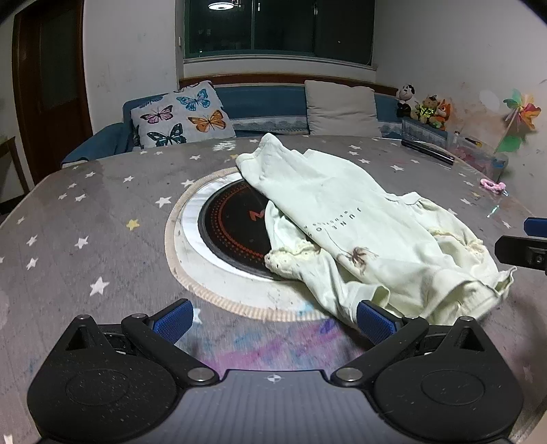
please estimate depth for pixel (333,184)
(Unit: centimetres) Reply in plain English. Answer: From the viewpoint of this photo, pixel (333,184) is 33.0 centimetres away.
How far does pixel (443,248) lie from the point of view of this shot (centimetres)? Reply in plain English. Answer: Pixel (443,248) is at a depth of 22.4 centimetres.
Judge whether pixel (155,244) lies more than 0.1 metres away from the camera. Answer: yes
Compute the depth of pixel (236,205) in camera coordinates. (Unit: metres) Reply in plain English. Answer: Pixel (236,205) appears at a camera distance of 0.336 metres.
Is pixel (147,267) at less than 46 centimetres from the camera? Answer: yes
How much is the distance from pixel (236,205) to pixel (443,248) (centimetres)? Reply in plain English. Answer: As the crow flies, pixel (236,205) to pixel (443,248) is 25.9 centimetres.
